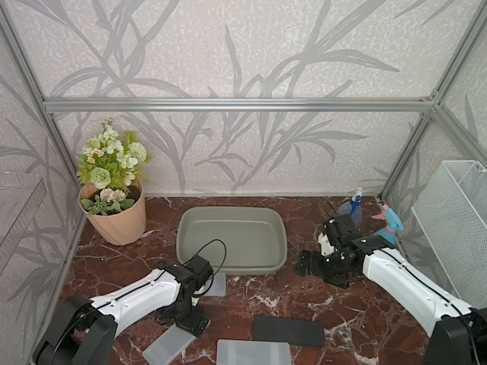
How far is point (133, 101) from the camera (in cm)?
96.5
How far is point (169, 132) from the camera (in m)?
1.067
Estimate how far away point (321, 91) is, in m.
0.962
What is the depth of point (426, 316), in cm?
48.4
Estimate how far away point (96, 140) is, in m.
0.898
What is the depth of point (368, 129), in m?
1.066
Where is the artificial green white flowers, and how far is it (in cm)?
(109, 164), 91.9 cm
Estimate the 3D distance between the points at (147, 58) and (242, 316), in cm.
78.4
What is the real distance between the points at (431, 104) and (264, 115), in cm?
50.2
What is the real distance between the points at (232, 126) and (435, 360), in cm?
83.4
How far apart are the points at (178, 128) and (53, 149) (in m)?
0.427
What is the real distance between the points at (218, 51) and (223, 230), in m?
0.565
